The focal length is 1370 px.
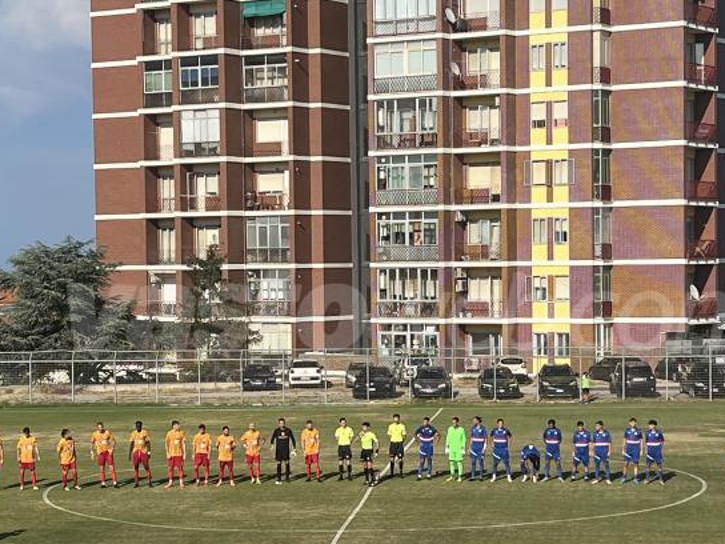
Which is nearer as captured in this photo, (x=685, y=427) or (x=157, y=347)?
(x=685, y=427)

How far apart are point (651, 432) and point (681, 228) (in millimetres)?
42558

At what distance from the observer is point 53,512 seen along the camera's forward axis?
35.6 meters

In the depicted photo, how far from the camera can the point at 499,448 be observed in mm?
38795

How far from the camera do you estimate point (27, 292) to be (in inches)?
3030

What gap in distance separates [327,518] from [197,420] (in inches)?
915

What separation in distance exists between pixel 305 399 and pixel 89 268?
19842mm

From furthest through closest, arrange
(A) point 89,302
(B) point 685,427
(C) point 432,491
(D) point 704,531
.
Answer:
1. (A) point 89,302
2. (B) point 685,427
3. (C) point 432,491
4. (D) point 704,531

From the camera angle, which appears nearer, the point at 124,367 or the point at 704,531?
the point at 704,531

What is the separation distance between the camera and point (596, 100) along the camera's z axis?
261ft

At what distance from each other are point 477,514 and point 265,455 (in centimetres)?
1340

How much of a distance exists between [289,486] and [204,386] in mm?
30796

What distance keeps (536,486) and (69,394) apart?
34.5m

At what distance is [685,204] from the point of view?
3089 inches

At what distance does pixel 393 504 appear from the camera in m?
35.3

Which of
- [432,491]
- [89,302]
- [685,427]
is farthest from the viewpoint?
[89,302]

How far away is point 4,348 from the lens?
248 feet

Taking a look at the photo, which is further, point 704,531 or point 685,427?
point 685,427

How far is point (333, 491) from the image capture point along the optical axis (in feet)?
123

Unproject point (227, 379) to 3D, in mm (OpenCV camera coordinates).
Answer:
(-6937, 5511, 70294)

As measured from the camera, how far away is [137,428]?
3899cm

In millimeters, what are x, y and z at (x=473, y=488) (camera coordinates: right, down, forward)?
(3075, 5988, 37582)

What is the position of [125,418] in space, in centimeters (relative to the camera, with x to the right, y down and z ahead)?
(-1005, 621, 5831)
